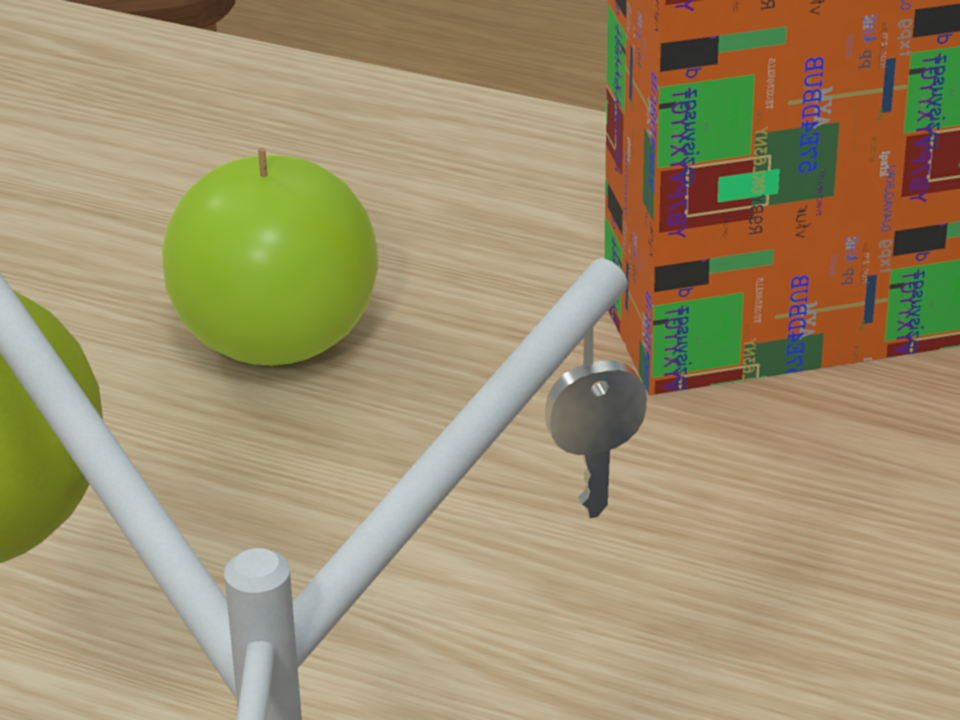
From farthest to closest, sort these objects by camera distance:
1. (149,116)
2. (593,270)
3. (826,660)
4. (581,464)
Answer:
(149,116)
(581,464)
(826,660)
(593,270)

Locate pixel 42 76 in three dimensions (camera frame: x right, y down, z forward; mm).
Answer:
(-181, -117, 1073)

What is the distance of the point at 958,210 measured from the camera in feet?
2.86

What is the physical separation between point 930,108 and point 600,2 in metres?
1.73

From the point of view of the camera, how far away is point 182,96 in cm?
105.8

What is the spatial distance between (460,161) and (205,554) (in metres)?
0.25

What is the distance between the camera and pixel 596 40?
8.186ft

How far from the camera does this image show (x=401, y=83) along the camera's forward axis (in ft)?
3.49

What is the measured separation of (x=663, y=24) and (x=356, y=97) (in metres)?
0.27

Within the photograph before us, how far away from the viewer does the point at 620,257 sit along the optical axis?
2.947 feet

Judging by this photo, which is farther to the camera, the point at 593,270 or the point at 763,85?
the point at 763,85

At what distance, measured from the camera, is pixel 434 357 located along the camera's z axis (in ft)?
2.98

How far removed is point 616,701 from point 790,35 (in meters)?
0.22

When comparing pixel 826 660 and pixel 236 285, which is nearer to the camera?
pixel 826 660

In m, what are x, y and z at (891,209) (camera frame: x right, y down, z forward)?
(0.137, -0.050, 0.866)

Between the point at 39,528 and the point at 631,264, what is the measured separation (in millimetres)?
343

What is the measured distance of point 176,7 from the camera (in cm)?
161.4

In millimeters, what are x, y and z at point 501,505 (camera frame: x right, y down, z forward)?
(7, 47, 843)

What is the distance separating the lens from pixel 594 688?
0.77 m

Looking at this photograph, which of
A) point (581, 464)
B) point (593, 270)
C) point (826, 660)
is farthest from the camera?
point (581, 464)

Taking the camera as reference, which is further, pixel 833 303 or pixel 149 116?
pixel 149 116

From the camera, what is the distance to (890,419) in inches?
34.48

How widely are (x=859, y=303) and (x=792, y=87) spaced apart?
0.307ft
